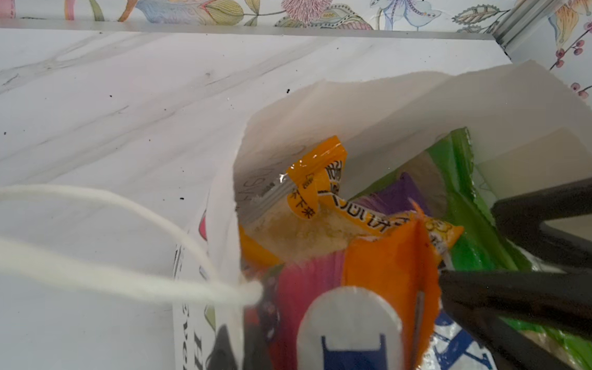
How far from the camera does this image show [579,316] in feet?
0.320

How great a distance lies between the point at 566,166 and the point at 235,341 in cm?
17.3

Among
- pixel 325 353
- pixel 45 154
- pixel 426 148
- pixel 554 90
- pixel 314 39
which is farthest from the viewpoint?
pixel 314 39

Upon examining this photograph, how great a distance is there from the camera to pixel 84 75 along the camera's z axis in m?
0.391

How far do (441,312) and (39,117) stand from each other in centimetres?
41.0

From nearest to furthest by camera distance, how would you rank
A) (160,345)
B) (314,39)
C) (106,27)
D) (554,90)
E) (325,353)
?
(325,353), (554,90), (160,345), (106,27), (314,39)

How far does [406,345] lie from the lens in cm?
10.8

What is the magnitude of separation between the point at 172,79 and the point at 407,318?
41.4cm

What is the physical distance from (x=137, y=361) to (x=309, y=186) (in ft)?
0.775

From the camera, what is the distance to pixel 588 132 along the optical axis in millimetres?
173

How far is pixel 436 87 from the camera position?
17.8 centimetres

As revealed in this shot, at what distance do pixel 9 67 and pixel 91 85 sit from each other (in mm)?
96

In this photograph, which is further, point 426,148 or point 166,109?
point 166,109

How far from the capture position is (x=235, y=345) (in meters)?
0.087

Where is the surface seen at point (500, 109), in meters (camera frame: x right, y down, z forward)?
(0.099, -0.036, 0.189)

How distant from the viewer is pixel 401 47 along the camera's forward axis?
0.639m

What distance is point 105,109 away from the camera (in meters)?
0.383

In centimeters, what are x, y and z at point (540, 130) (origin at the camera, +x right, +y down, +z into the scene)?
(11.3, -2.5, 18.5)

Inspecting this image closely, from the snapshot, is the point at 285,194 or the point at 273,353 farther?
the point at 285,194

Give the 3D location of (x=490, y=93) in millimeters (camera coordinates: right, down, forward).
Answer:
(92, -43, 184)

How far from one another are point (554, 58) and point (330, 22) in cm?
44.9

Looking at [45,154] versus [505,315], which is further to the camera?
[45,154]

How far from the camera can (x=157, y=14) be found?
1.596 feet
